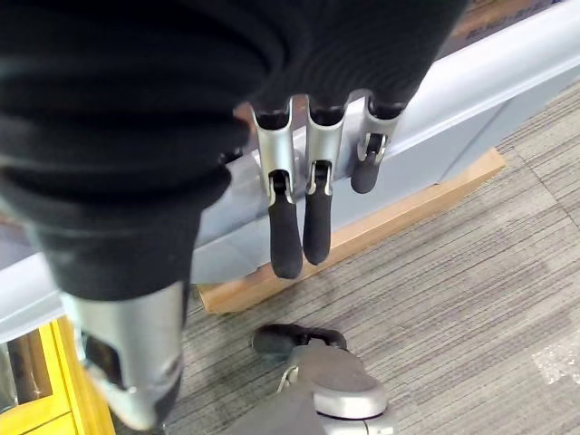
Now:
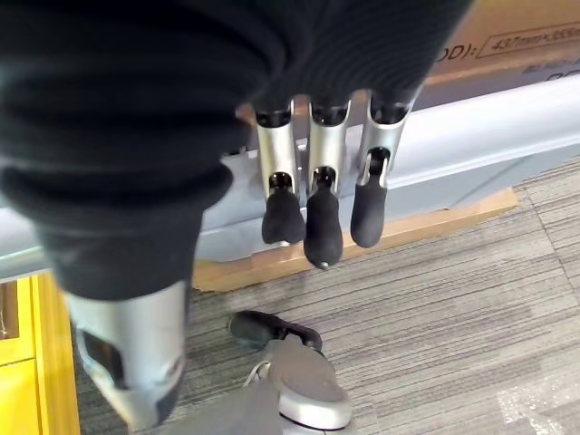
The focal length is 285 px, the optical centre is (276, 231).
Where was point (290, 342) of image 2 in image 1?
[313, 344]
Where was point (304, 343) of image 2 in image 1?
[328, 344]
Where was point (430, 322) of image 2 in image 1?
[449, 298]
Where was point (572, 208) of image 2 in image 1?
[564, 156]
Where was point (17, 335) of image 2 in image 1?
[51, 393]
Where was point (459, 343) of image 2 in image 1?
[482, 314]
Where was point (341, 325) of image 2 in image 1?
[361, 320]
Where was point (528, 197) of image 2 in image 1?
[518, 154]
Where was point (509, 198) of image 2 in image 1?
[496, 160]
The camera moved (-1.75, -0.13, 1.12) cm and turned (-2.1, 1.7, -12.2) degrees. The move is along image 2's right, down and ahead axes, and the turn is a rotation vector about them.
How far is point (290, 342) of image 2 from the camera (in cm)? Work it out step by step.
In image 1: (313, 344)
Lens distortion: small
Without the rotation = (313, 344) rotated by (2.1, -1.7, 12.2) degrees = (281, 336)
Disparity in x = 281 - 290 = -9 px, too small to triangulate
Depth by eye: about 46.4 cm
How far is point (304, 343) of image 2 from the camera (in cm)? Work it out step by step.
In image 1: (328, 344)
Lens distortion: small
Without the rotation = (328, 344) rotated by (2.1, -1.7, 12.2) degrees = (295, 339)
Disparity in x = 295 - 304 = -9 px, too small to triangulate
Depth by eye: about 58.9 cm
